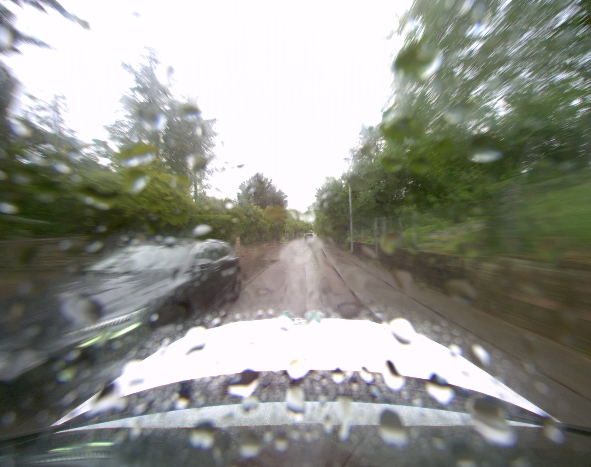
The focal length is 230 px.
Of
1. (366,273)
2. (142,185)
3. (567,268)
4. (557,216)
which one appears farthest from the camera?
(142,185)

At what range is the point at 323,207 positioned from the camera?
1942 cm

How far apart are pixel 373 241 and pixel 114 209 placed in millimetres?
11446

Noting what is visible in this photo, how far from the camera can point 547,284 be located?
2722 millimetres

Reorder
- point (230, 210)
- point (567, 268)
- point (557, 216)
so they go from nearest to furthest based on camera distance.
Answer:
point (567, 268) → point (557, 216) → point (230, 210)

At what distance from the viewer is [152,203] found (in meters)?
9.22

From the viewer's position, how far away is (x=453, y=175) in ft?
53.8

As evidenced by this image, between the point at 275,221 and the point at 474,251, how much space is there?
19899 millimetres

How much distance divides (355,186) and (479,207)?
8.40 meters

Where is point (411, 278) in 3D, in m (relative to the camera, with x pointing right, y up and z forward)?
(3.20, -1.24, 6.21)

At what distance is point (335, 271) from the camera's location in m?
9.00

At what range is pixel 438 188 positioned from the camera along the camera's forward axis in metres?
15.7

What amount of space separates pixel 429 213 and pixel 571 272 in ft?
44.5

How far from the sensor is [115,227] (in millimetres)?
9881

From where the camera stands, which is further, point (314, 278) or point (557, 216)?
point (314, 278)

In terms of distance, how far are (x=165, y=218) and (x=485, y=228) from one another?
414 inches

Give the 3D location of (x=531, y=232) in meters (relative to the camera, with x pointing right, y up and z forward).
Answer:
(3.56, 0.01, 3.37)

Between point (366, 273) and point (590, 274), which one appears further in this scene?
point (366, 273)

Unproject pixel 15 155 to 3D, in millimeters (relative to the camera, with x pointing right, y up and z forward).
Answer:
(-6148, 1690, 5007)

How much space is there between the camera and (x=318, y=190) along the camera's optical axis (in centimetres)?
1858

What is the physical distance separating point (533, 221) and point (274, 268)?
28.3ft

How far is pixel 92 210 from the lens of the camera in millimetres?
10086

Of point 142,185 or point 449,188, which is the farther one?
point 449,188
